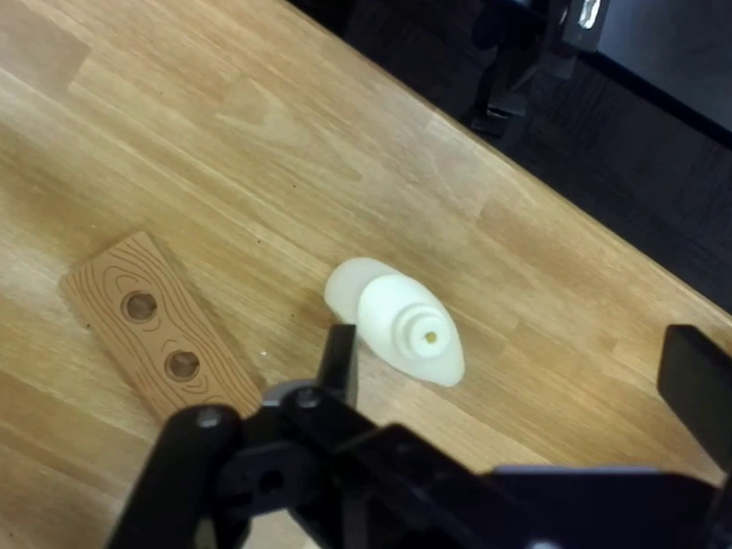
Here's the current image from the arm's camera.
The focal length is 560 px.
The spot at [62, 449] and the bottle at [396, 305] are 16.4 centimetres apart.
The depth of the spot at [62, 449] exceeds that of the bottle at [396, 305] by 6.1 centimetres.
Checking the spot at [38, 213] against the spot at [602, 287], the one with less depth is the spot at [38, 213].
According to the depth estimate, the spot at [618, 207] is 108.9 centimetres from the camera.
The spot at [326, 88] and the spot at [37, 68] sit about 11.9 centimetres from each other.
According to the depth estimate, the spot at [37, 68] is 24.3 centimetres from the camera.
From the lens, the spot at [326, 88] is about 25.9 centimetres away.
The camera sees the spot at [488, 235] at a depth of 27.3 centimetres.
